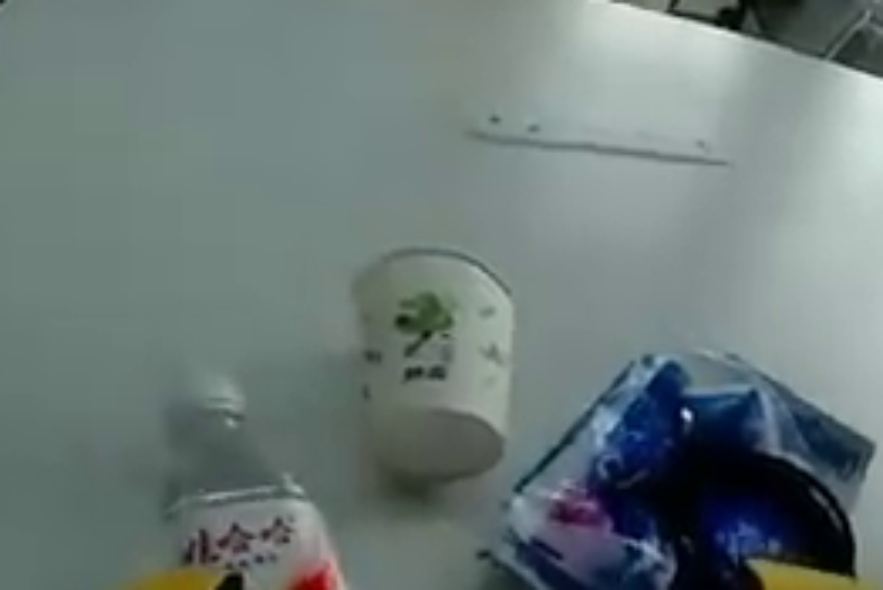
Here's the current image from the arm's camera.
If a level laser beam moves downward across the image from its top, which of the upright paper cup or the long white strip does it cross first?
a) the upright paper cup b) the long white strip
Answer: b) the long white strip
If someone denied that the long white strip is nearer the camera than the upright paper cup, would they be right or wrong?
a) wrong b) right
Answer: b) right
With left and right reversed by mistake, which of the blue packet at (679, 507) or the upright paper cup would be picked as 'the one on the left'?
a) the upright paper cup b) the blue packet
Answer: b) the blue packet
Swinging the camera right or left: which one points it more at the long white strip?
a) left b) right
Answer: b) right
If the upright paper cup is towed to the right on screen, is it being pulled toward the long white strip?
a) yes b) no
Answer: a) yes
